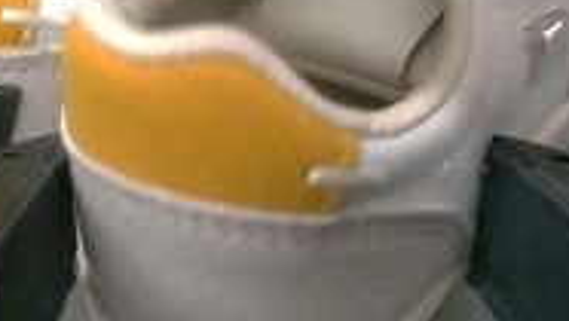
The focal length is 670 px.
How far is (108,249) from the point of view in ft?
0.273

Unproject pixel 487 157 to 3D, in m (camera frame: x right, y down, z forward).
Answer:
(0.027, 0.000, 0.092)

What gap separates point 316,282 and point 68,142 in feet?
0.116

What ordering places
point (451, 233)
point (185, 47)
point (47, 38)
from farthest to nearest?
point (47, 38) → point (451, 233) → point (185, 47)

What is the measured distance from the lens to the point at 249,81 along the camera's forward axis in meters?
0.069

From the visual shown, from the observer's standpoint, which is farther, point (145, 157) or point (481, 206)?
point (481, 206)

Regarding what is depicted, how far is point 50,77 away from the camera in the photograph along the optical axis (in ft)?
0.371

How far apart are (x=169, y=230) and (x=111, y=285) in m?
0.016

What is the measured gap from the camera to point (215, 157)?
7.2 centimetres

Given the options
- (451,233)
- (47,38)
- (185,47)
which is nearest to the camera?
(185,47)

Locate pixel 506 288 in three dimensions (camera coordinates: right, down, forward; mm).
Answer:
(29, 17, 90)

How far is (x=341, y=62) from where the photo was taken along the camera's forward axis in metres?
0.095

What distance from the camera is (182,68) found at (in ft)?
0.226

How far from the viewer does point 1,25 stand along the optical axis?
0.112 metres

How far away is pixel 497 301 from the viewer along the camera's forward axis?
93mm

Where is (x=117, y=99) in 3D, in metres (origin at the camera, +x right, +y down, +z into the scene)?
(-0.019, -0.007, 0.072)

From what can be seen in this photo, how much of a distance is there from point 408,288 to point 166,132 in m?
0.039

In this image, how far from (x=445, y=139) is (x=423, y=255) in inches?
0.67

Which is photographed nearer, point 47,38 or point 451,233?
point 451,233

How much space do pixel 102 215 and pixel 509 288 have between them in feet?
0.174

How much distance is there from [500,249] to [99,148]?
0.054 metres

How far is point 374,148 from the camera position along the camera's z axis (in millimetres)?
74

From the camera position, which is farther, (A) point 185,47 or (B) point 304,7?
(B) point 304,7
